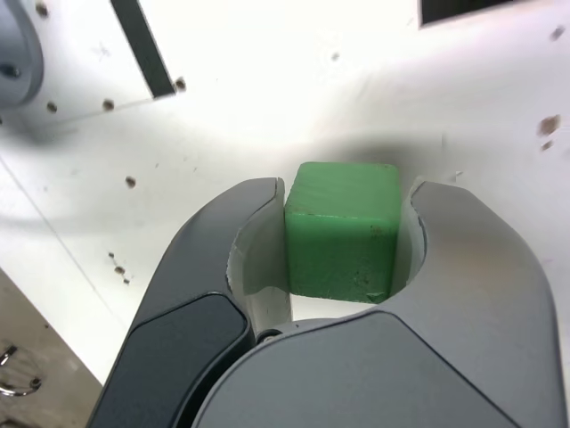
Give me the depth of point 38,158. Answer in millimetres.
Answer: 308 mm.
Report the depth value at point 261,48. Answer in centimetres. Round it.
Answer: 23 cm.
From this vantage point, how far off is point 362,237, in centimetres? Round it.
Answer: 11 cm.
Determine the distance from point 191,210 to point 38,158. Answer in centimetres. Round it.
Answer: 14 cm.
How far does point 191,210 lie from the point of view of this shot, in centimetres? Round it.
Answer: 31 cm.
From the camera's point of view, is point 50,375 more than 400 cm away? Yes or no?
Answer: No.
